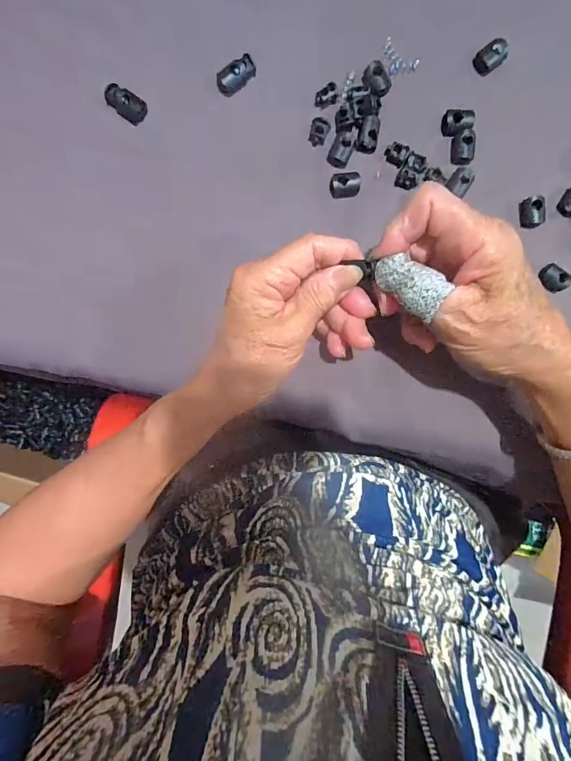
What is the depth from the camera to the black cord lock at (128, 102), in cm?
27.5
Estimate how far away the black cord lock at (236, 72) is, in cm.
27.3
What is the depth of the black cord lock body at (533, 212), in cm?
28.4
